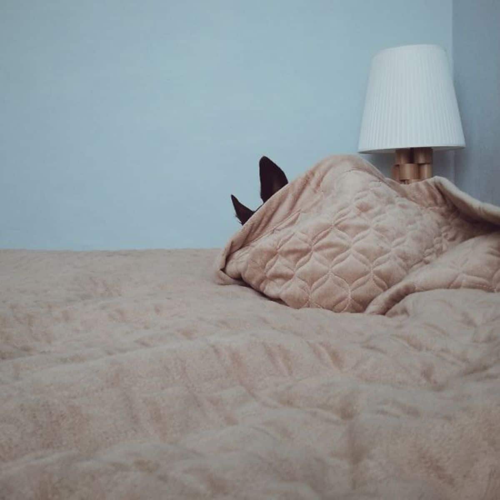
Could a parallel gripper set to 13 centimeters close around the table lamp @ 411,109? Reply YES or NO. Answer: NO
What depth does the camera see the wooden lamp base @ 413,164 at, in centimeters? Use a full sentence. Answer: Along the camera's viewing axis, the wooden lamp base @ 413,164 is 204.9 centimeters out.
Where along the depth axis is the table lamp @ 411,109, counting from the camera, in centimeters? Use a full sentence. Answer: Along the camera's viewing axis, the table lamp @ 411,109 is 194.5 centimeters out.
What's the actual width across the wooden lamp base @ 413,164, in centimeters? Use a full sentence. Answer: A grasp on the wooden lamp base @ 413,164 requires a jaw opening of about 8.3 centimeters.
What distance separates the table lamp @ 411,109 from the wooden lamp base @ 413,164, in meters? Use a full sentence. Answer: The segment joining the table lamp @ 411,109 and the wooden lamp base @ 413,164 has a length of 0.153 meters.
